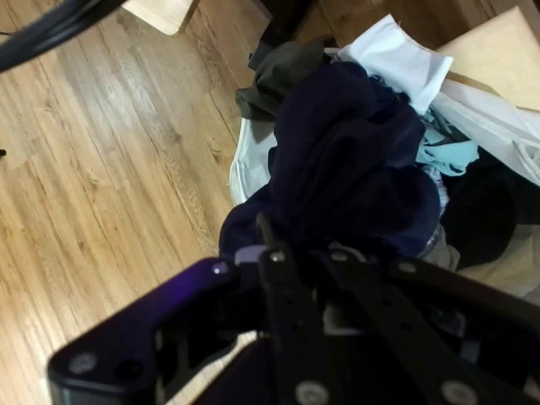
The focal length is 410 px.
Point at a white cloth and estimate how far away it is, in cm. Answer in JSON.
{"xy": [411, 68], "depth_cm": 45.9}
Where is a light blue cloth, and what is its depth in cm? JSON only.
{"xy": [446, 151], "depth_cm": 53.8}
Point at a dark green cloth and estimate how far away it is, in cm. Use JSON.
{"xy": [296, 58], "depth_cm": 54.0}
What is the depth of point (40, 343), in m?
1.805
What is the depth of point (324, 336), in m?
0.088
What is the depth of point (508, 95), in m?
0.721
